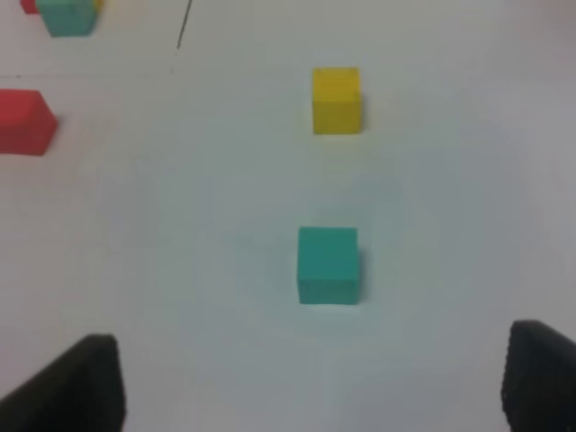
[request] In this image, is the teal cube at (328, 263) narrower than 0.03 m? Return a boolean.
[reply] false
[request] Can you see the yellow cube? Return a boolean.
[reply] true
